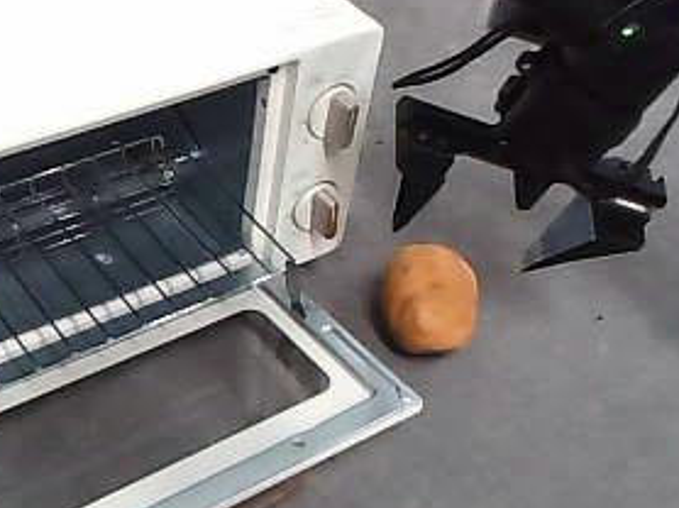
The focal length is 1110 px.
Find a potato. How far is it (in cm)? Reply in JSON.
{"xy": [428, 294], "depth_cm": 72.0}
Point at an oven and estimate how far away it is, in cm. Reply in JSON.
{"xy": [3, 69], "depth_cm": 58.9}
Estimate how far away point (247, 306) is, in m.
0.758
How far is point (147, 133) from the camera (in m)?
0.804
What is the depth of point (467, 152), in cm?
67.0
